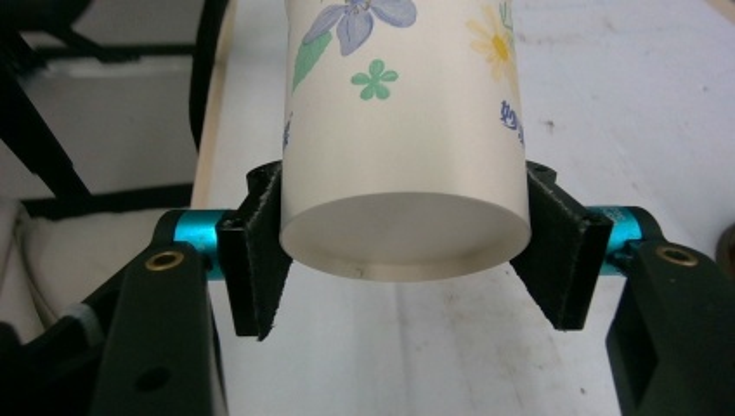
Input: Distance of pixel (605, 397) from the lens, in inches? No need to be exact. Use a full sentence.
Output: Looking through the camera, pixel (605, 397) is about 7in away.
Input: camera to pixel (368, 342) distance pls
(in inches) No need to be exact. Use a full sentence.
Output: The depth of pixel (368, 342) is 8in.
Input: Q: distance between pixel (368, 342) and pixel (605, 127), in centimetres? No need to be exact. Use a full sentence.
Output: As the crow flies, pixel (368, 342) to pixel (605, 127) is 25cm.
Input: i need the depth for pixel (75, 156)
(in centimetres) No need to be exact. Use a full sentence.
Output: The camera sees pixel (75, 156) at a depth of 102cm.
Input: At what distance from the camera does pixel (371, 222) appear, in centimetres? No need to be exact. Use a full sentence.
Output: The z-distance from the camera to pixel (371, 222) is 8cm.
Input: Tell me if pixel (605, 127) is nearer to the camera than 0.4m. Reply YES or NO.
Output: YES
